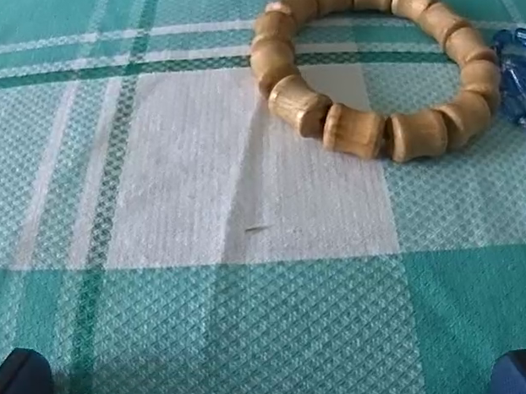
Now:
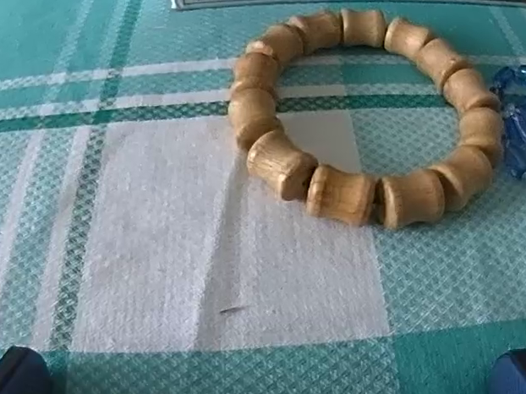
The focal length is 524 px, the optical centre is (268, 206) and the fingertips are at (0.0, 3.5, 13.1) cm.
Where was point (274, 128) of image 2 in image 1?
[292, 72]
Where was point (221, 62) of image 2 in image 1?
[243, 23]
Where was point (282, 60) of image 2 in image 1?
[298, 19]
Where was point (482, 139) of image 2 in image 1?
[481, 86]
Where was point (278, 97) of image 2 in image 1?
[295, 51]
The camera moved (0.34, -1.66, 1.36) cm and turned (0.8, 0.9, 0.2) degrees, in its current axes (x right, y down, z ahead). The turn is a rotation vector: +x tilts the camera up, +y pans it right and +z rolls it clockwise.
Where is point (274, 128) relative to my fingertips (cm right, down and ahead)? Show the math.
Match in image 1: (292, 72)
Lens distortion: small
Corrected for the turn = (292, 72) rotated by (-0.8, -0.9, -0.2) degrees = (283, 80)
Disparity in y = 80 - 128 = -48 px
Pixels from centre = 80 - 206 = -126 px
Depth = (focal length * move down - pixels from centre * move ahead) / disparity = (524 * (-1.66) - (-126) * 1.36) / (-48) = (-869.84 - (-171.36)) / (-48) = -698.48 / (-48) = 14.6 cm
Right of the camera = (x - centre x) * depth / focal length = (274 - 268) * 14.6 / 524 = 0.2 cm
Down from the camera = (y - centre y) * depth / focal length = (128 - 206) * 14.6 / 524 = -2.2 cm
Offset = (right, down, depth) - fingertips = (0.2, -2.2, 14.6) - (0.0, 3.5, 13.1) = (0.2, -5.7, 1.5) cm
Between the fingers? no
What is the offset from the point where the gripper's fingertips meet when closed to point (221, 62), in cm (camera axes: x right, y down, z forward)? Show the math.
Match in image 1: (243, 23)
Lens distortion: too large to triangulate
Estimated depth: about 17.5 cm
Right of the camera = (x - centre x) * depth / focal length = (221 - 268) * 17.5 / 524 = -1.6 cm
Down from the camera = (y - centre y) * depth / focal length = (62 - 206) * 17.5 / 524 = -4.8 cm
Offset = (right, down, depth) - fingertips = (-1.6, -4.8, 17.5) - (0.0, 3.5, 13.1) = (-1.6, -8.3, 4.4) cm
Between the fingers? no
